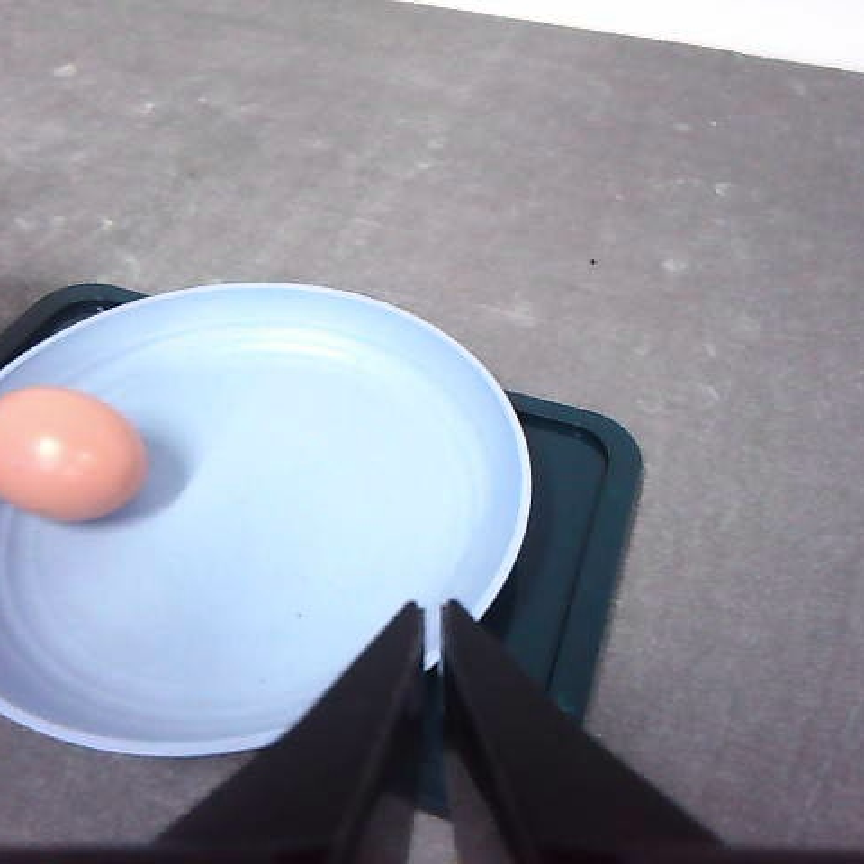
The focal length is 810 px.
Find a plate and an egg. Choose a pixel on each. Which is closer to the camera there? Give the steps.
Plate: at (306, 522), depth: about 28.5 cm
Egg: at (58, 454), depth: about 25.8 cm
Comparison: 25.8 < 28.5
Closer to the camera: egg
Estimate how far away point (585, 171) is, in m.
0.47
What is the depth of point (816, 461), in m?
0.32
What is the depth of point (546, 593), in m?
0.27
